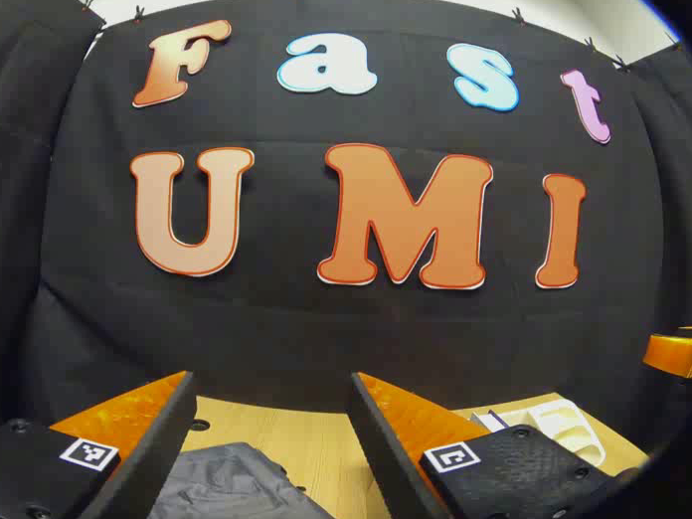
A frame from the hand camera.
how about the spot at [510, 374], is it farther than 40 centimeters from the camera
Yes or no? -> Yes.
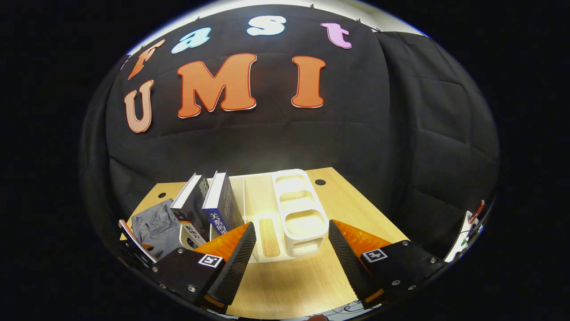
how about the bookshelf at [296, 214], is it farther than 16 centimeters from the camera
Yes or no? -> Yes.
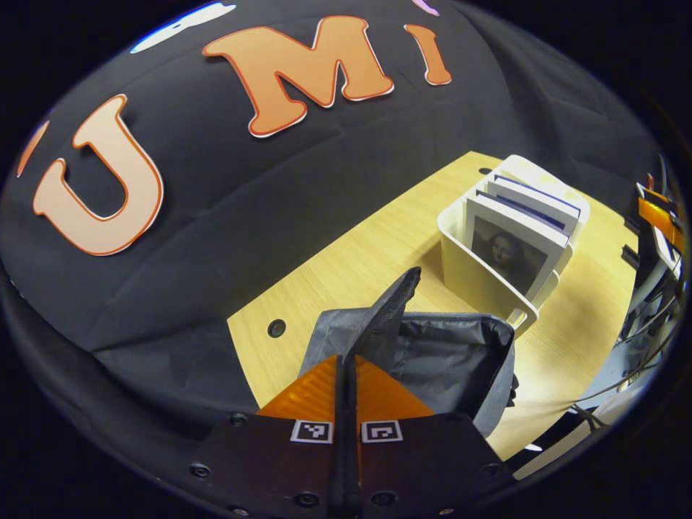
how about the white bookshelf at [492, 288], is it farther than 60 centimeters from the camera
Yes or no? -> No.
